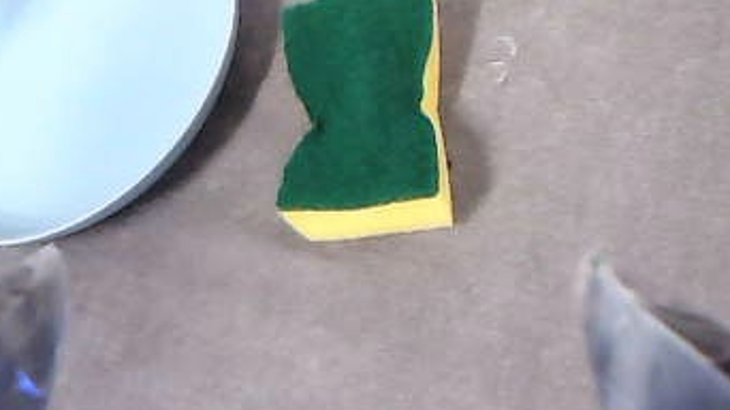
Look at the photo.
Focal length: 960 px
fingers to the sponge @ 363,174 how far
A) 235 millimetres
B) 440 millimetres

A

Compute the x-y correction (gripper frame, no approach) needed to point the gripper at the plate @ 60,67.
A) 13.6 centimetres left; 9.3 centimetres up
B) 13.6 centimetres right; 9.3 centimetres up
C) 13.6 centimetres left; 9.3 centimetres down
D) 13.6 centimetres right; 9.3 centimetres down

C

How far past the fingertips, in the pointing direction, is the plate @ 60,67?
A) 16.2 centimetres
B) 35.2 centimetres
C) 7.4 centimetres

B

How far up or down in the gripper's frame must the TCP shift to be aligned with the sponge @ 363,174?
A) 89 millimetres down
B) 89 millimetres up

A

